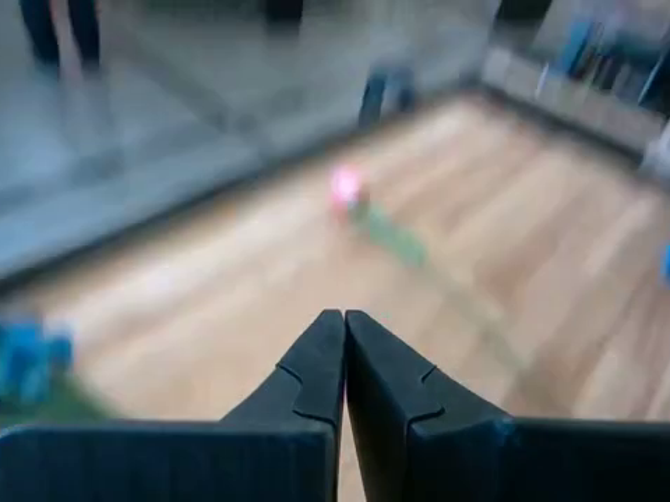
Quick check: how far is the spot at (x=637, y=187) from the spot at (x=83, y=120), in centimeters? 232.1 cm
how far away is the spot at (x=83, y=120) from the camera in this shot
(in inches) 84.8 in
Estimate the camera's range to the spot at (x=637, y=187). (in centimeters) 60.6 cm
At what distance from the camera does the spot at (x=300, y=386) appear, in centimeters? 6.7 cm
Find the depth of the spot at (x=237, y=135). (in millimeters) 2235 mm
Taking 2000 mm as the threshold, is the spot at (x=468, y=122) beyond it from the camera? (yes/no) no
